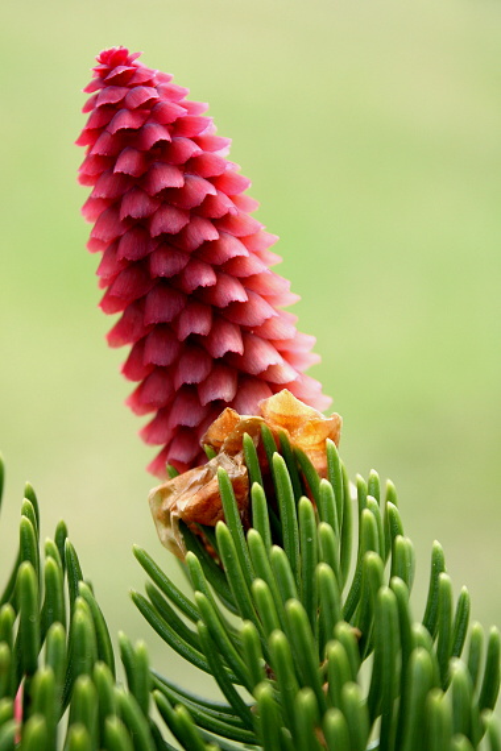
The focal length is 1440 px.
In this image, the depth of the brown sheath at cone base at 230,457 is roughly 14.7 cm.
The object referred to as the brown sheath at cone base at 230,457 is roughly 2.0 cm long.
